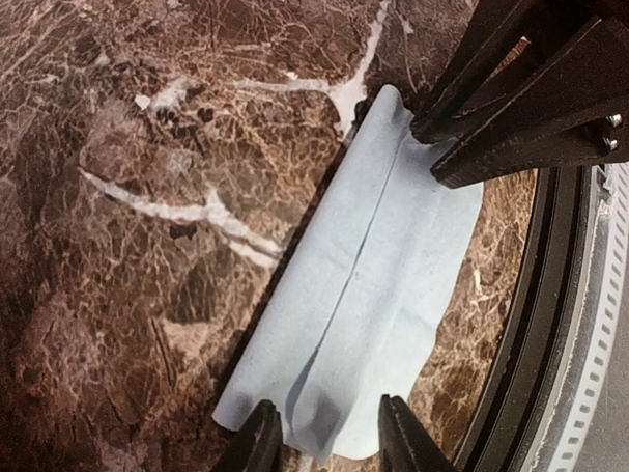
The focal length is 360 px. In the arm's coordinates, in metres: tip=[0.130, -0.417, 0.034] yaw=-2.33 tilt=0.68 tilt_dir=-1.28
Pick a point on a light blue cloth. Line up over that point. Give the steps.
Light blue cloth: pixel (344, 337)
Spot straight below the gripper: (310, 395)
Gap right in the picture: about 0.013 m
Gap up in the picture: about 0.019 m
Picture right, in the arm's axes = (cos(yaw), sin(yaw)) = (cos(-2.33), sin(-2.33)) = (-0.688, -0.725)
Picture up, in the arm's axes = (-sin(yaw), cos(yaw)) = (0.725, -0.688)
Move = gap right * picture right + gap up * picture up = 0.013 * (-0.688, -0.725) + 0.019 * (0.725, -0.688) = (0.005, -0.022) m
Goal = tip + move = (0.130, -0.417) + (0.005, -0.022) = (0.135, -0.439) m
Distance to move = sqrt(0.005^2 + (-0.022)^2) = 0.023 m
Lined up before moving (within 0.02 m)? 0.023 >= 0.02, so no
